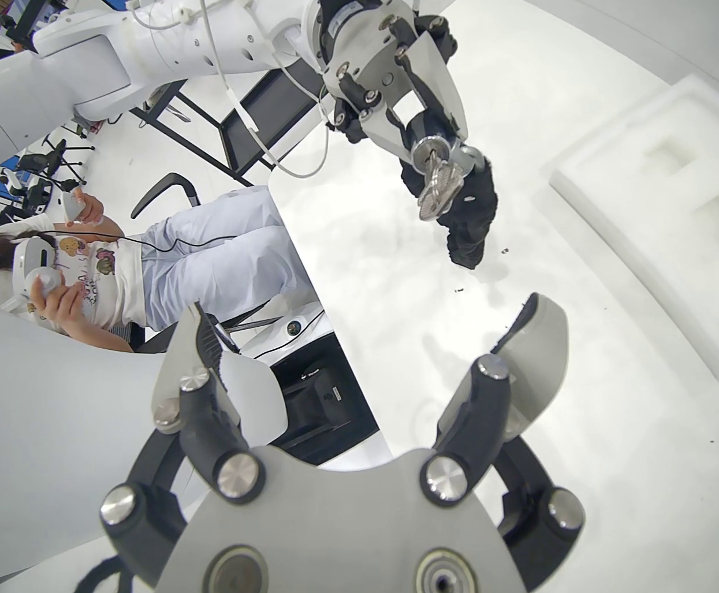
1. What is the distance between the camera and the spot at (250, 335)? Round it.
110 centimetres
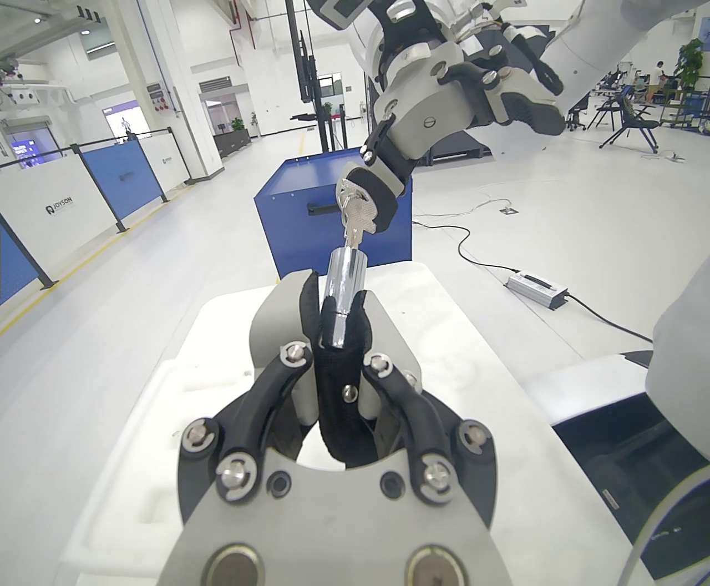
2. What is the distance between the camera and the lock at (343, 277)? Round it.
13 centimetres
